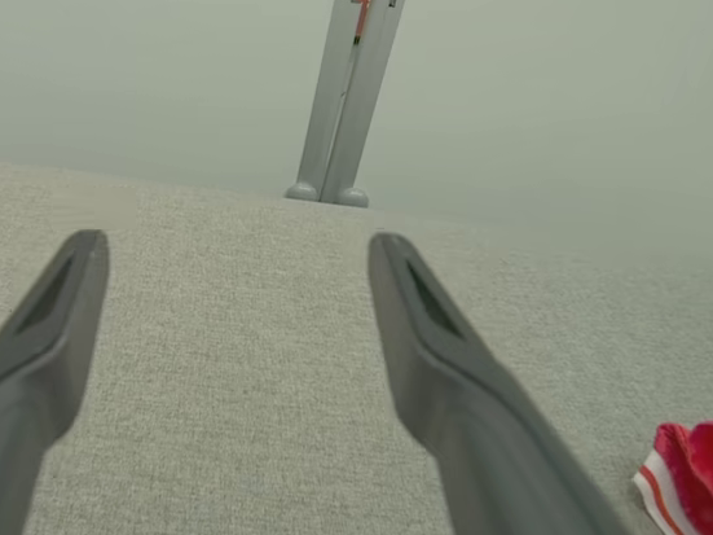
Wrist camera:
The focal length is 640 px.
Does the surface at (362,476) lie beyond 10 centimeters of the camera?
yes
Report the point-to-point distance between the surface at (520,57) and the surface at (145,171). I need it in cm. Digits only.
46.4
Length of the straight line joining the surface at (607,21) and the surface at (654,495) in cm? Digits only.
62.7
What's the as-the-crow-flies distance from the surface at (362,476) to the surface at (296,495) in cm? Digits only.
2.9
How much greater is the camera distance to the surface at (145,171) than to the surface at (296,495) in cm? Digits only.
50.1
